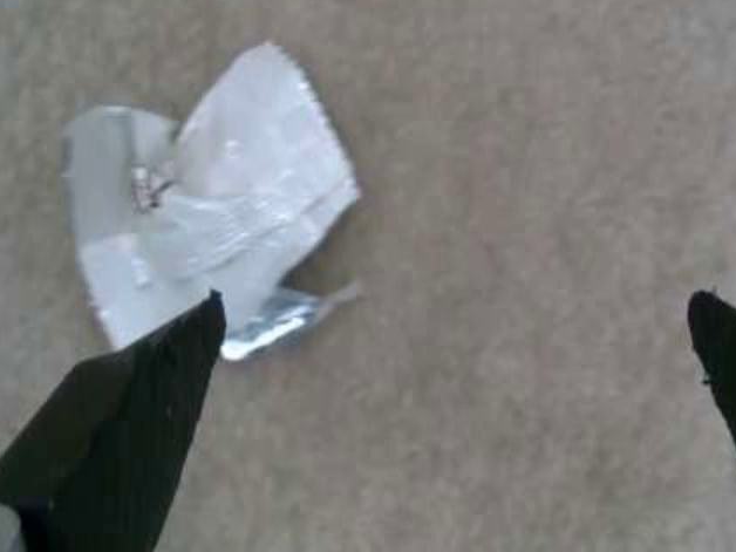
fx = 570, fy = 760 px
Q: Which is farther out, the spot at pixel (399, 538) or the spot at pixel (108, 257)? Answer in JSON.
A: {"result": "spot at pixel (399, 538)"}
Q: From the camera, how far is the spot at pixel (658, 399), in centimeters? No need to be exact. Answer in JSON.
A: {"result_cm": 20}
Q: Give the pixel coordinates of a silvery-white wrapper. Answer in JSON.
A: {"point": [213, 195]}
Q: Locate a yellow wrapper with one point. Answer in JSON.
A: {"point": null}
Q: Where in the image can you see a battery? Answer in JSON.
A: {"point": null}
